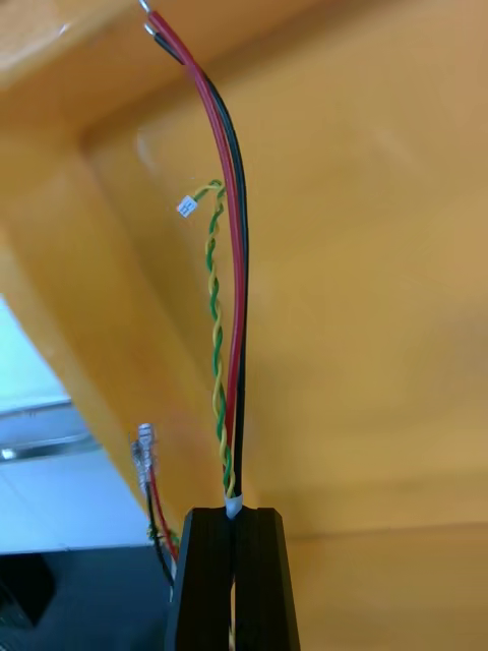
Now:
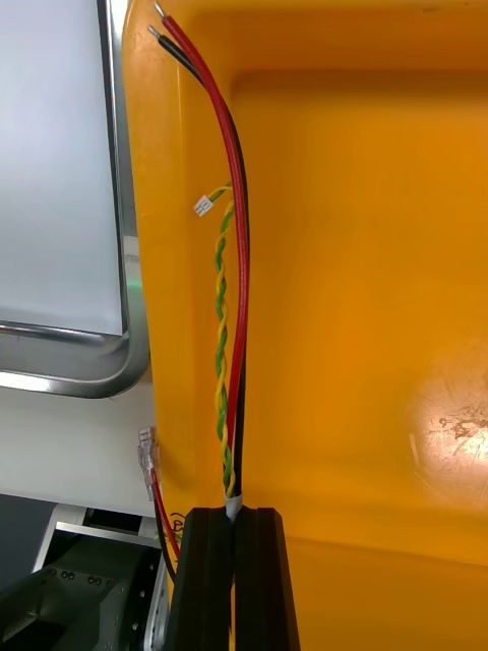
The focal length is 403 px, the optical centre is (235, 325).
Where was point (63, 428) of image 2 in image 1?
[103, 479]
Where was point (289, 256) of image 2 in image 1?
[201, 269]
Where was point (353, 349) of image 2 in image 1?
[302, 333]
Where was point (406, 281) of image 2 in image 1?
[317, 250]
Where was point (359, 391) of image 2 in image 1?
[329, 371]
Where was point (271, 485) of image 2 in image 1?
[296, 485]
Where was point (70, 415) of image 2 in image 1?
[103, 466]
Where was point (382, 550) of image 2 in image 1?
[440, 526]
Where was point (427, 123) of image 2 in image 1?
[257, 98]
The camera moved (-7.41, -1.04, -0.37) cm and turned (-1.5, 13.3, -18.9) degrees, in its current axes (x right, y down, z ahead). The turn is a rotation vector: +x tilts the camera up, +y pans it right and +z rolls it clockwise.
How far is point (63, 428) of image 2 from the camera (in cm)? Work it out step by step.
Same point in image 1: (103, 479)
Lens distortion: small
With the camera's turn undone = (103, 479) rotated by (1.5, -13.3, 18.9) degrees = (-57, 413)
Shift in x = -57 − 63 = -120 px
Pixels from centre = -57 − 235 = -292 px
Depth = (focal length × move right − pixels from centre × move ahead) ÷ shift = (403 × (-7.41) − (-292) × (-0.37)) ÷ (-120) = (-2986.23 − 108.04) ÷ (-120) = -3094.27 ÷ (-120) = 25.8 cm
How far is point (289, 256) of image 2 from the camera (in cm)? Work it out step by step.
Same point in image 1: (201, 269)
Lens distortion: small
With the camera's turn undone = (201, 269) rotated by (1.5, -13.3, 18.9) degrees = (128, 232)
Shift in x = 128 − 289 = -161 px
Pixels from centre = 128 − 235 = -107 px
Depth = (focal length × move right − pixels from centre × move ahead) ÷ shift = (403 × (-7.41) − (-107) × (-0.37)) ÷ (-161) = (-2986.23 − 39.59) ÷ (-161) = -3025.82 ÷ (-161) = 18.8 cm
